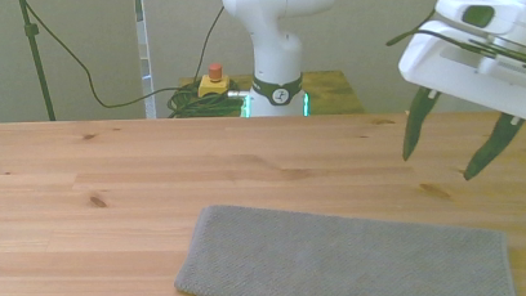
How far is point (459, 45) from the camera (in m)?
0.578
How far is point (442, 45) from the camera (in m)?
0.578
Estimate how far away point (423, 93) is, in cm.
61.1
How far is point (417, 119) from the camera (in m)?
0.626
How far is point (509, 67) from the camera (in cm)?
58.2
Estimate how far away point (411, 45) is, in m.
0.600
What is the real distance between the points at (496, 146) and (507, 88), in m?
0.078
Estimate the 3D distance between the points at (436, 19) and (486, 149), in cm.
17.9
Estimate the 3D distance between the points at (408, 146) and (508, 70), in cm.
14.0
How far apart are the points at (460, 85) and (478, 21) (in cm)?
7.9
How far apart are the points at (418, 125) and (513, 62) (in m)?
0.123
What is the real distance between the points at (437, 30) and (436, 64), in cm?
4.2
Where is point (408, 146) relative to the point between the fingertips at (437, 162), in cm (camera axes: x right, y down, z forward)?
-4.4, -2.2, -1.3
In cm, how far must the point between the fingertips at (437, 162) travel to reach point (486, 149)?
5.8
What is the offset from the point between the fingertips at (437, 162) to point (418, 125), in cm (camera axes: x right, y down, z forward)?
-3.8, -4.7, -2.9
